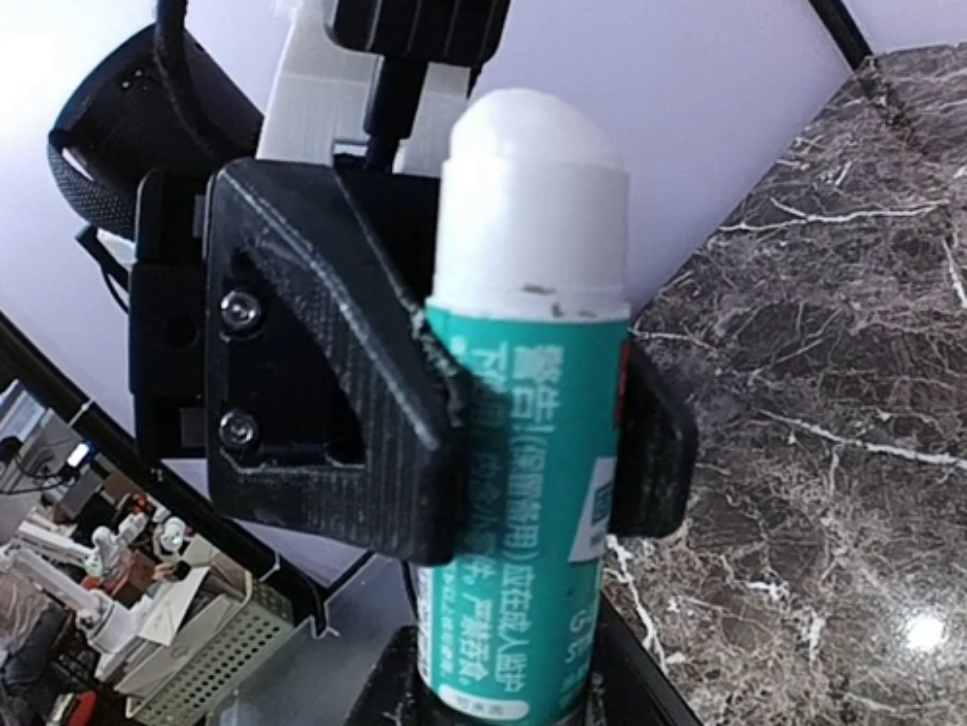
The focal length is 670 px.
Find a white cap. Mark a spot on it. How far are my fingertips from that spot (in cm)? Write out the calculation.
Where the fingertips would meet: pixel (500, 653), depth ≈ 9.4 cm
White cap: pixel (536, 179), depth ≈ 6.3 cm
Ahead = object depth - fingertip depth = 6.3 - 9.4 = -3.1 cm
Right of the fingertips ≈ 0.3 cm
Down from the fingertips ≈ -6.5 cm
Distance = √(ahead² + right² + down²) = √((-3.1)² + 0.3² + (-6.5)²) = 7.2 cm
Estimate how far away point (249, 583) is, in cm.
70.2
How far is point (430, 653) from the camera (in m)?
0.07
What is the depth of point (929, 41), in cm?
67.6
